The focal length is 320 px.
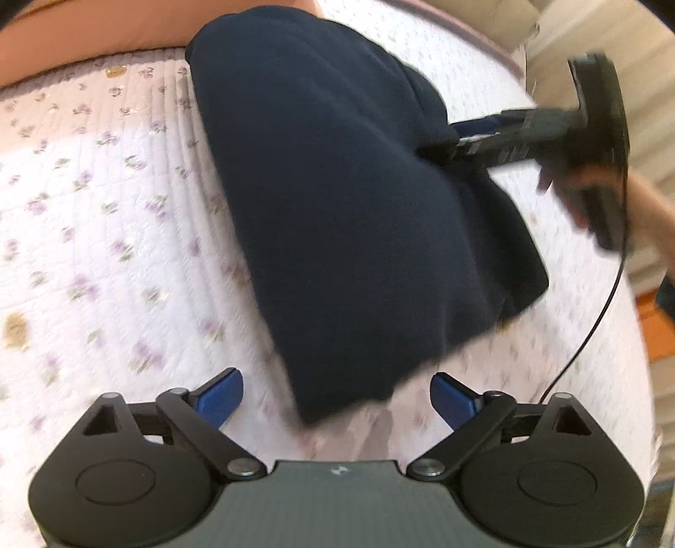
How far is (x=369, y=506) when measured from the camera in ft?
0.163

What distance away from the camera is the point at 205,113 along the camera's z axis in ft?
0.449

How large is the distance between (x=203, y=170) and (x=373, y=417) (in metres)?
0.188

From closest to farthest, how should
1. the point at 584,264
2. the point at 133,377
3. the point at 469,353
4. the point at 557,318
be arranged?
the point at 133,377 → the point at 469,353 → the point at 557,318 → the point at 584,264

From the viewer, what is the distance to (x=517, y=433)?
0.257 ft

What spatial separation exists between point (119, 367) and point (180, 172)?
0.405 ft

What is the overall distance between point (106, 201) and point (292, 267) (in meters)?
0.125

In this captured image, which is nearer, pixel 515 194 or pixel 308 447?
pixel 308 447

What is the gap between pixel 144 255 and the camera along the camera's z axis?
146 millimetres

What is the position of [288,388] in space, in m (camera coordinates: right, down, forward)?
(-0.027, 0.047, 0.161)

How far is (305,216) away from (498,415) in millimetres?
114

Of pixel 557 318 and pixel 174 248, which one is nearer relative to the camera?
pixel 174 248

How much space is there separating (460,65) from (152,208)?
701 mm

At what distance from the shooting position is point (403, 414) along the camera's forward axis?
18.8 centimetres

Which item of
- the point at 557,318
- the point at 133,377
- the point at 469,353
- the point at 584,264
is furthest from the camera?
the point at 584,264

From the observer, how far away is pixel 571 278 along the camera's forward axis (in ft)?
1.270

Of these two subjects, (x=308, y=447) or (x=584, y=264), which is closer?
(x=308, y=447)

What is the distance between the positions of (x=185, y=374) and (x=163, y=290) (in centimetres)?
4.5

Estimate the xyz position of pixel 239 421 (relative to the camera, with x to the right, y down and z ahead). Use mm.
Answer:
(-50, 61, 144)

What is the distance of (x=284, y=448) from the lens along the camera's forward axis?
150mm

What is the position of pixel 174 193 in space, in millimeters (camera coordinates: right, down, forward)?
(-99, -65, 164)

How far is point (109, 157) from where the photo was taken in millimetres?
149

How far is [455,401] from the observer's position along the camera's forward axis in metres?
0.108
